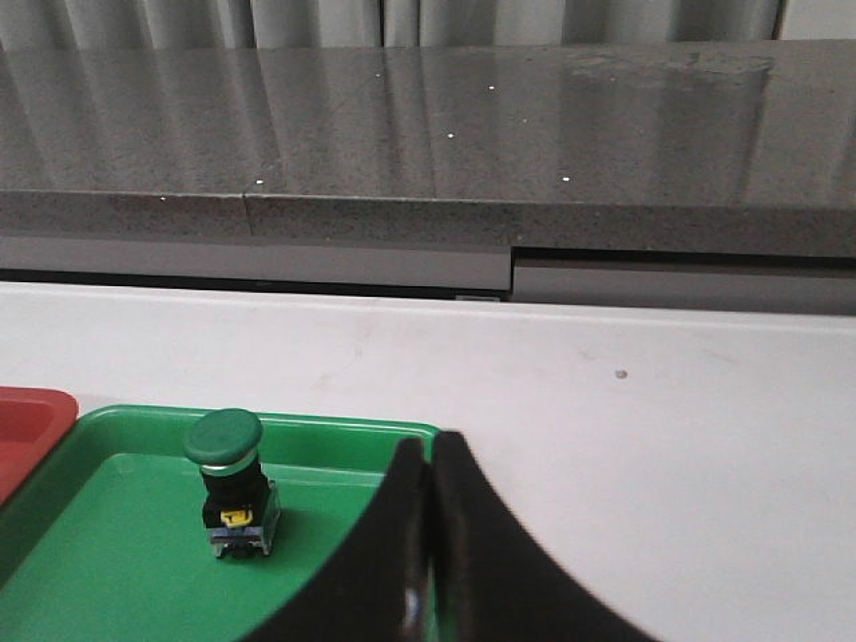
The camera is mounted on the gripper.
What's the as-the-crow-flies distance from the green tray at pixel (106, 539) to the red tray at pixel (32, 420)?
approx. 11.6cm
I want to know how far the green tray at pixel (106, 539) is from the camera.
approx. 37.5cm
